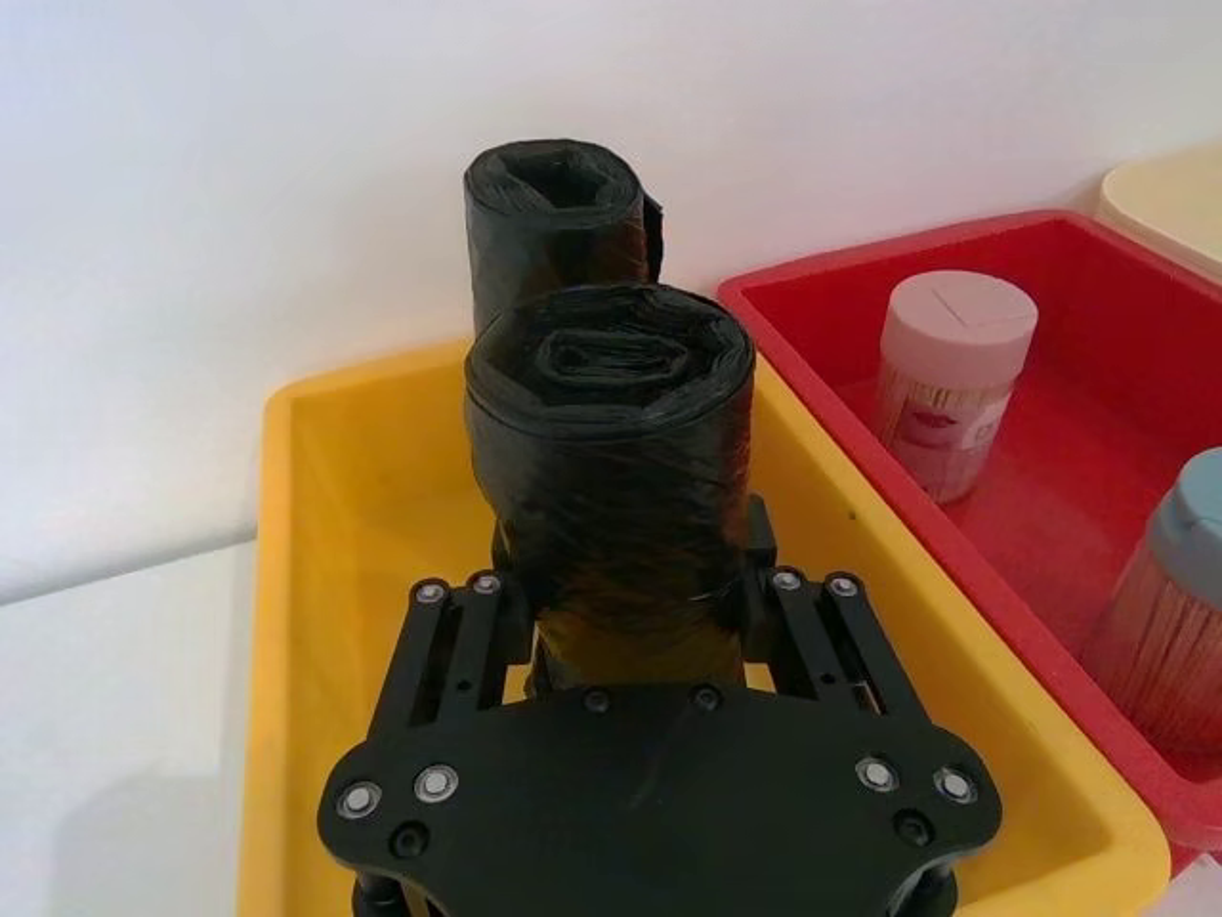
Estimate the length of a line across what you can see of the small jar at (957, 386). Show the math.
Real span ≈ 4.9 cm
Edge pixels: (882, 363), (1006, 402)
Apparent span = √((1006 − 882)² + (402 − 363)²) = 130 px
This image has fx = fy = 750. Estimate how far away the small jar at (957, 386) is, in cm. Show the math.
Distance from the camera = focal length × real span ÷ apparent span = 750 × 4.9 ÷ 130 = 28.3 cm
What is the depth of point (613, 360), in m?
0.138
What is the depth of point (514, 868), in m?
0.092
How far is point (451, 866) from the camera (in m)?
0.093
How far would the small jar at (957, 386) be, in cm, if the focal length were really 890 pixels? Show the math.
Distance from the camera = focal length × real span ÷ apparent span = 890 × 4.9 ÷ 130 = 33.5 cm
